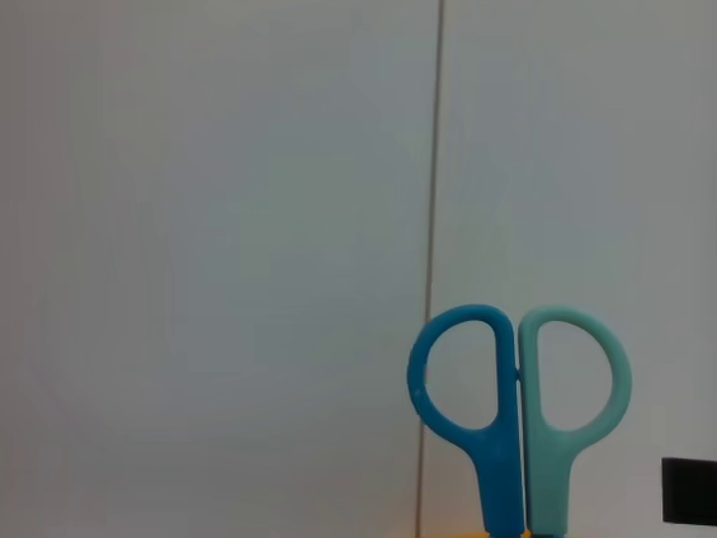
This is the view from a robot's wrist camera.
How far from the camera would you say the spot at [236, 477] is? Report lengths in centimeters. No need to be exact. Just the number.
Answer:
43
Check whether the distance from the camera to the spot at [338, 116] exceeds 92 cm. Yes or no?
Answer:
No.
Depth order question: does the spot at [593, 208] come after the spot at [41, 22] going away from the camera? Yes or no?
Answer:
Yes.
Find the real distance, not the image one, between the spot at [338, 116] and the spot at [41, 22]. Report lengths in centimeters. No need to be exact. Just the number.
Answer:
18
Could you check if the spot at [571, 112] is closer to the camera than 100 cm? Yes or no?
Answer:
Yes.
